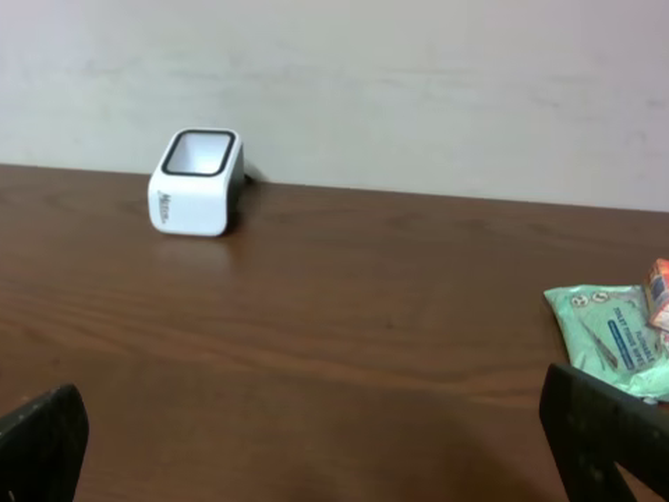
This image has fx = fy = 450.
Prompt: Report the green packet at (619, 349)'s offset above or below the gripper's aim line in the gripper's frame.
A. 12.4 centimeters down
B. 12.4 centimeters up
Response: A

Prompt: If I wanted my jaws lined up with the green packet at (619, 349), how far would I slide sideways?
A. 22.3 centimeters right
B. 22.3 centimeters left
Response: A

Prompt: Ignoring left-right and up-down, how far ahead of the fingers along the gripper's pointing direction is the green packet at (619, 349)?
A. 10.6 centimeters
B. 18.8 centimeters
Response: B

